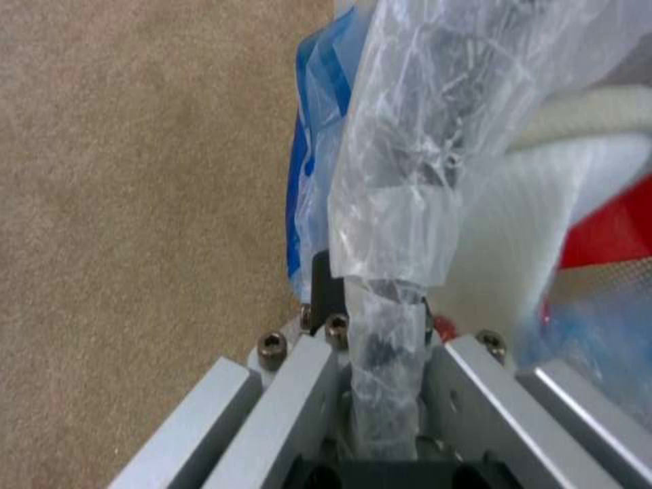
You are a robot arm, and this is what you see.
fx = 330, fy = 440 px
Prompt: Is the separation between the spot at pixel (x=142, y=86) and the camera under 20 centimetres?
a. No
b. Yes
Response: a

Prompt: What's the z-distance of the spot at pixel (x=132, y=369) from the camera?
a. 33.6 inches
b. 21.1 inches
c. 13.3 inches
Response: c

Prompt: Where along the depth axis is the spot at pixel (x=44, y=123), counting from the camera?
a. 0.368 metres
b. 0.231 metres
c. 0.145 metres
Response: a

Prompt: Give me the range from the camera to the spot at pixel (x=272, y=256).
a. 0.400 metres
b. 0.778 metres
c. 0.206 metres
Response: a

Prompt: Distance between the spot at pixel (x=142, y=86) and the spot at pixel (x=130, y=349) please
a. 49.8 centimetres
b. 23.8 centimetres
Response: b

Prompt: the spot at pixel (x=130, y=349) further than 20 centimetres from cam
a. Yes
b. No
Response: a

